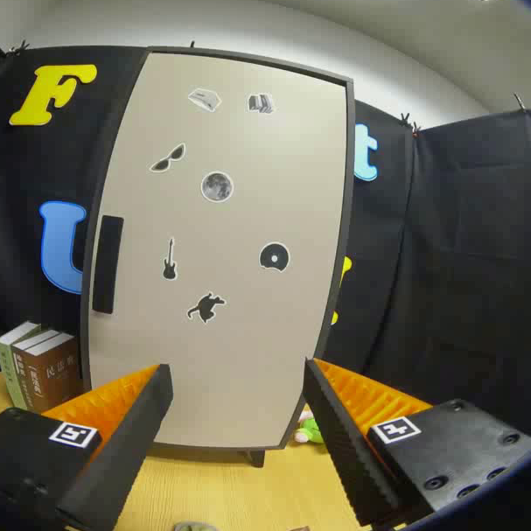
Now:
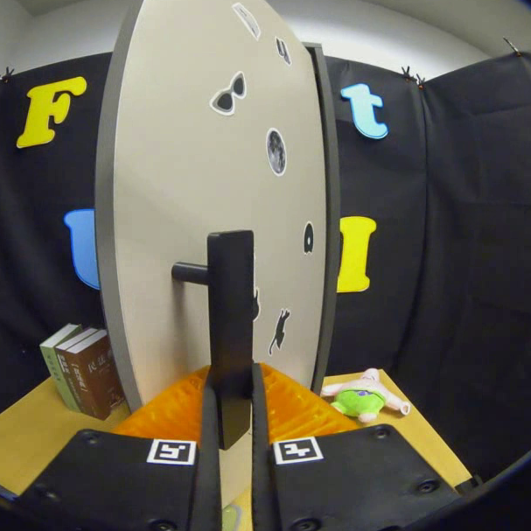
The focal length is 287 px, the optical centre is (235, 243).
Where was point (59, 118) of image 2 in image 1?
[59, 102]
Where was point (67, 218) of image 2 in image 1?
[43, 208]
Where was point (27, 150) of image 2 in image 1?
[18, 128]
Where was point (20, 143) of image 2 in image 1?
[13, 119]
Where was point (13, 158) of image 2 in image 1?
[2, 134]
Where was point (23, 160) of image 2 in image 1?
[11, 138]
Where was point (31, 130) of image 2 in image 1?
[28, 109]
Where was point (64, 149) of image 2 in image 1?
[56, 134]
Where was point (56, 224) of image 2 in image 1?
[31, 213]
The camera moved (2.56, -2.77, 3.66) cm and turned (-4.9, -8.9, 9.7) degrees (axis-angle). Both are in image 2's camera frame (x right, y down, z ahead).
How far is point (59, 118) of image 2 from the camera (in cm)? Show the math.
Match in image 1: (59, 102)
Lens distortion: too large to triangulate
Depth by eye ~ 66.4 cm
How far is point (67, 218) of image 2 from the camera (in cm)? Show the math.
Match in image 1: (43, 208)
Lens distortion: too large to triangulate
Depth by eye ~ 69.4 cm
